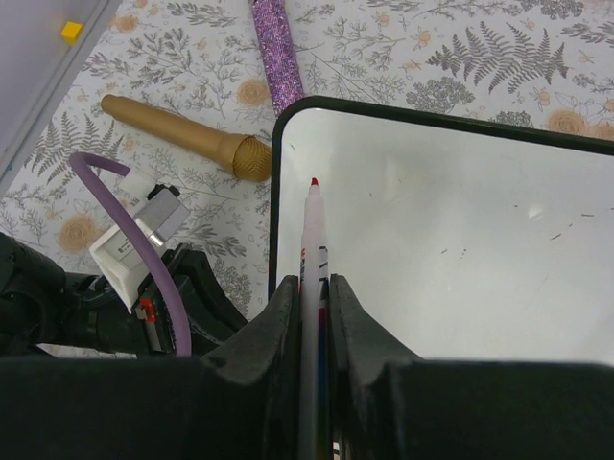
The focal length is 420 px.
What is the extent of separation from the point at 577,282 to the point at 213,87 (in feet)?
1.476

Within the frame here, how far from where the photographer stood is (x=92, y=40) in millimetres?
590

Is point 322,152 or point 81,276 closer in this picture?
point 322,152

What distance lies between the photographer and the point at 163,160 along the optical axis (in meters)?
0.499

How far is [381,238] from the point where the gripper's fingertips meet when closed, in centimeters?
10.6

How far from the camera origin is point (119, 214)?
19.1cm

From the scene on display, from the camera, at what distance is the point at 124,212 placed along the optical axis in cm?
19.2

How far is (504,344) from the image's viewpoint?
0.834 ft

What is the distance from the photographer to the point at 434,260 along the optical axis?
0.241 metres

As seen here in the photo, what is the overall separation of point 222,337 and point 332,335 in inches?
8.93

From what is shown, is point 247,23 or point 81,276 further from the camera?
point 247,23

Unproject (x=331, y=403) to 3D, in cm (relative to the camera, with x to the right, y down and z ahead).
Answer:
(0.5, 3.8, 8.9)

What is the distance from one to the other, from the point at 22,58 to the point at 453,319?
2.143 feet

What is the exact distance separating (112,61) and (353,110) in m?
0.475

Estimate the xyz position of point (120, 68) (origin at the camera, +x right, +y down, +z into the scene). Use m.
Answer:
(-0.246, -0.213, 0.553)

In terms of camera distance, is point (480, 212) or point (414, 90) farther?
point (414, 90)

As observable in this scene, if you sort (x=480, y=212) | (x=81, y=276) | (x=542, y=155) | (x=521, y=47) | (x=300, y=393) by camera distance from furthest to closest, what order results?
(x=521, y=47)
(x=81, y=276)
(x=480, y=212)
(x=542, y=155)
(x=300, y=393)

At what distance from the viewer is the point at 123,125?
20.59 inches

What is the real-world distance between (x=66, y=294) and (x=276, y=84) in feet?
0.999

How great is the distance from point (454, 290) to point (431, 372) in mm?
229

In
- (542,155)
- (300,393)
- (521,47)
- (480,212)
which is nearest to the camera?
(300,393)

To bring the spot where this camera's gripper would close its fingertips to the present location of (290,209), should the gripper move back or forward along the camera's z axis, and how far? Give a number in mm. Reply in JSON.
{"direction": "forward", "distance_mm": 105}

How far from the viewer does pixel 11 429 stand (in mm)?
31

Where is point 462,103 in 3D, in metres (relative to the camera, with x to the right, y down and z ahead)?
(0.178, -0.145, 0.469)

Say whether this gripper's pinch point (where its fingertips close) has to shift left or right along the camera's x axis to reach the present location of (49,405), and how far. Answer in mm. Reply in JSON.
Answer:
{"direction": "left", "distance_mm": 23}

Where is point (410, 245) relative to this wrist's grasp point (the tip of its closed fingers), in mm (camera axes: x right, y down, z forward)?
(58, -11, 93)

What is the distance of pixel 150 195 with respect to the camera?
0.905 feet
